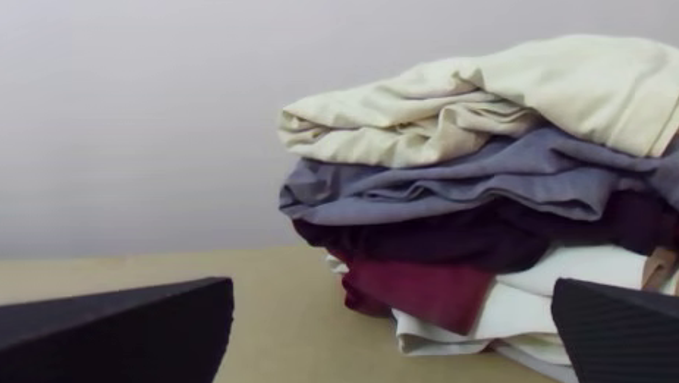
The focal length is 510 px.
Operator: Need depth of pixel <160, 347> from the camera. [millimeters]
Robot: 78 millimeters.
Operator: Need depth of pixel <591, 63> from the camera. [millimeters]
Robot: 260 millimeters.
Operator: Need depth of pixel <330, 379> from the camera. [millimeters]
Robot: 324 millimeters.
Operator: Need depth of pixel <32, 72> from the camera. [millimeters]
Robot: 624 millimeters.
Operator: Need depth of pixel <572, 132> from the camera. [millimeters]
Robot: 248 millimeters.
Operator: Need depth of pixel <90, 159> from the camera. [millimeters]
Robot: 656 millimeters.
